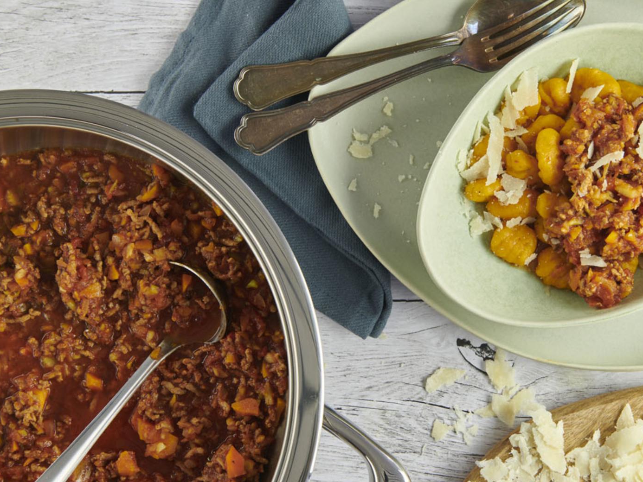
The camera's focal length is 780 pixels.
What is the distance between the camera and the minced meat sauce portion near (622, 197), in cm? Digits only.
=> 39.3
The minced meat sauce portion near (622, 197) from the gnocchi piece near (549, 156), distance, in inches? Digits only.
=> 1.6
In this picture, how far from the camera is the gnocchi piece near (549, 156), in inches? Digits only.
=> 15.6
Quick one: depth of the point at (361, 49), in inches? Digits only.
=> 16.6
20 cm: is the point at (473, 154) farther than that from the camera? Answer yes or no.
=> Yes.
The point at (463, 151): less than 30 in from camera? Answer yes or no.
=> Yes.
